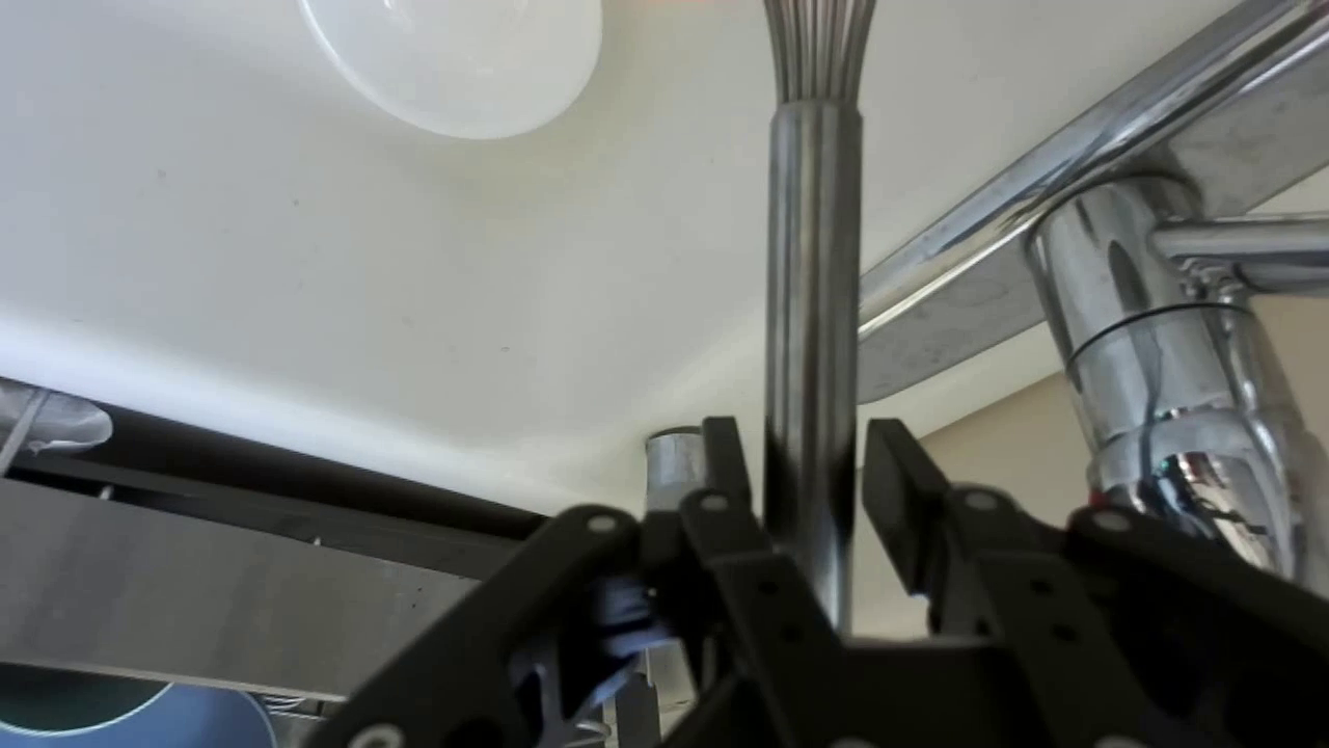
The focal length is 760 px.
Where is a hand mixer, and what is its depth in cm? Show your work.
Location: (814, 312)
Edge pixels: (767, 316), (858, 316)
Size in the image = 858 − 767 = 91 px
Physical size ≈ 1.9 cm
Distance from the camera = focal length × physical size / size in the image = 760 × 1.9 / 91 = 15.9 cm
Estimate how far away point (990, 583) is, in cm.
9.8
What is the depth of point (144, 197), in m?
0.343
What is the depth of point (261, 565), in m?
0.343
